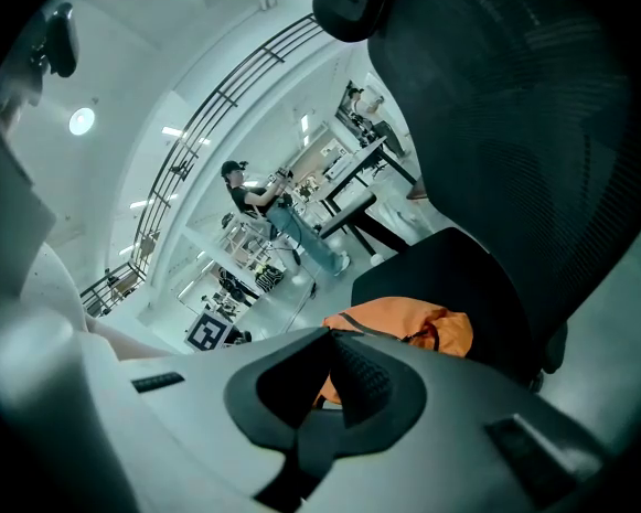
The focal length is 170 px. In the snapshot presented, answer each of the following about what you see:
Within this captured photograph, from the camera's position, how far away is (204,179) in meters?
2.580

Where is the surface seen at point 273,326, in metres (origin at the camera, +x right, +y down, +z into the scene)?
(-0.662, 0.968, 2.212)

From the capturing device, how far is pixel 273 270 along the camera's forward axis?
3326 mm

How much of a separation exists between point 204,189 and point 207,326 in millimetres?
3449

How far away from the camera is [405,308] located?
339 millimetres

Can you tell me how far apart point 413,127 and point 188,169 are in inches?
163.26

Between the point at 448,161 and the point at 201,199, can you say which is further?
the point at 201,199

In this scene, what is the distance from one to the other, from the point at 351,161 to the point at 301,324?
165.1 centimetres

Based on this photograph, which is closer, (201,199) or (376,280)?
(376,280)

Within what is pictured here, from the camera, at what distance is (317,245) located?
152.6 cm

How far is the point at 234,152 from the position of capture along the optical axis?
2678 millimetres

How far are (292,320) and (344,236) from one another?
4.239ft

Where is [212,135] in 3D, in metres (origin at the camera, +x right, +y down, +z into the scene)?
(-2.130, -2.289, 2.448)

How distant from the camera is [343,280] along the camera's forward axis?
164.0cm

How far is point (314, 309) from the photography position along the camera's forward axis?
170.7cm

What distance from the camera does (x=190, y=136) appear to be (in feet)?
7.823

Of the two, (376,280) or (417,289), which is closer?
(417,289)

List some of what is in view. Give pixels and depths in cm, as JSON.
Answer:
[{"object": "bag", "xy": [412, 324], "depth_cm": 28.7}]
